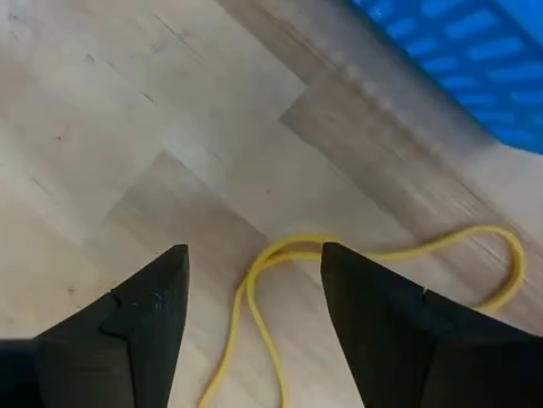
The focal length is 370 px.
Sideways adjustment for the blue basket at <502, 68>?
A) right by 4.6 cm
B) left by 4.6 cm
A) right by 4.6 cm
